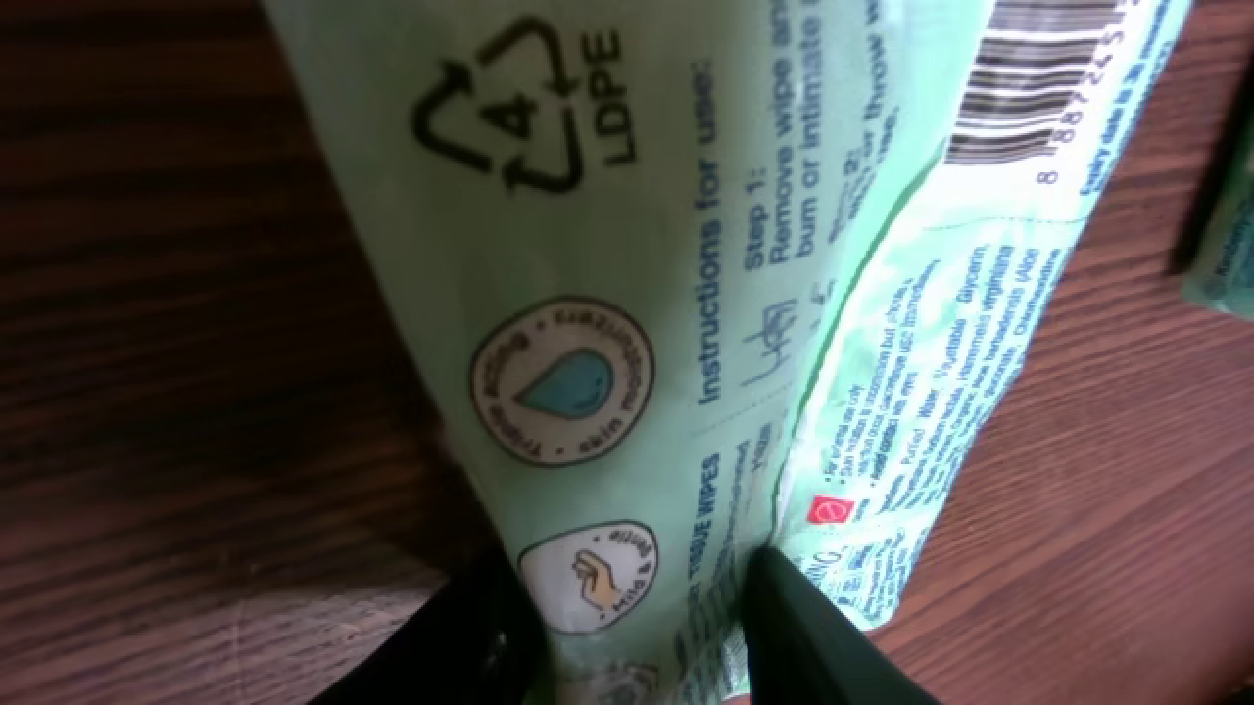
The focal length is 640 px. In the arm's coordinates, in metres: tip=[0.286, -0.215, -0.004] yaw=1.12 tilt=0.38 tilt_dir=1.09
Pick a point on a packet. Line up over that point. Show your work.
Packet: pixel (690, 222)
Spot straight below the gripper: (622, 579)
Gap right in the image ≈ 0.003 m
Gap up in the image ≈ 0.057 m
Image right, in the arm's axes = (cos(yaw), sin(yaw)) = (cos(1.12), sin(1.12)) = (0.436, 0.900)
Image up, in the arm's axes = (-sin(yaw), cos(yaw)) = (-0.900, 0.436)
Move = gap right × image right + gap up × image up = 0.003 × (0.436, 0.900) + 0.057 × (-0.900, 0.436) = (-0.050, 0.028) m
Target = tip + move = (0.286, -0.215) + (-0.050, 0.028) = (0.236, -0.187) m
Length of the move = √((-0.050)² + 0.028²) = 0.057 m
Lined up already (within 0.02 m)? 0.057 ≥ 0.02, so no
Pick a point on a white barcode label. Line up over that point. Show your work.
White barcode label: pixel (1043, 36)
Spot straight below the gripper: (622, 579)
Gap right in the image ≈ 0.055 m
Gap up in the image ≈ 0.073 m
Image right, in the arm's axes = (cos(yaw), sin(yaw)) = (cos(1.12), sin(1.12)) = (0.436, 0.900)
Image up, in the arm's axes = (-sin(yaw), cos(yaw)) = (-0.900, 0.436)
Move = gap right × image right + gap up × image up = 0.055 × (0.436, 0.900) + 0.073 × (-0.900, 0.436) = (-0.042, 0.081) m
Target = tip + move = (0.286, -0.215) + (-0.042, 0.081) = (0.244, -0.134) m
Length of the move = √((-0.042)² + 0.081²) = 0.091 m
Lined up already (within 0.02 m)? 0.091 ≥ 0.02, so no
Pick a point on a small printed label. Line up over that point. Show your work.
Small printed label: pixel (563, 361)
Spot straight below the gripper: (622, 579)
Gap right in the image ≈ -0.010 m
Gap up in the image ≈ 0.043 m
Image right, in the arm's axes = (cos(yaw), sin(yaw)) = (cos(1.12), sin(1.12)) = (0.436, 0.900)
Image up, in the arm's axes = (-sin(yaw), cos(yaw)) = (-0.900, 0.436)
Move = gap right × image right + gap up × image up = -0.010 × (0.436, 0.900) + 0.043 × (-0.900, 0.436) = (-0.043, 0.010) m
Target = tip + move = (0.286, -0.215) + (-0.043, 0.010) = (0.243, -0.205) m
Length of the move = √((-0.043)² + 0.010²) = 0.044 m
Lined up already (within 0.02 m)? 0.044 ≥ 0.02, so no
